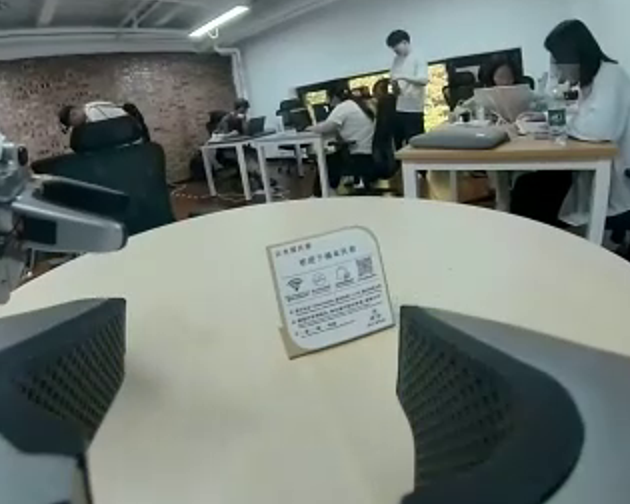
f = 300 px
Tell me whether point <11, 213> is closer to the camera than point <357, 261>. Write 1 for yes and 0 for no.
1
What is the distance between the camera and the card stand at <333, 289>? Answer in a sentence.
Seen from the camera, the card stand at <333, 289> lies at a depth of 322 millimetres.
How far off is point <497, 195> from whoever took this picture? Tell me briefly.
Along the camera's viewing axis, point <497, 195> is 1897 millimetres out.
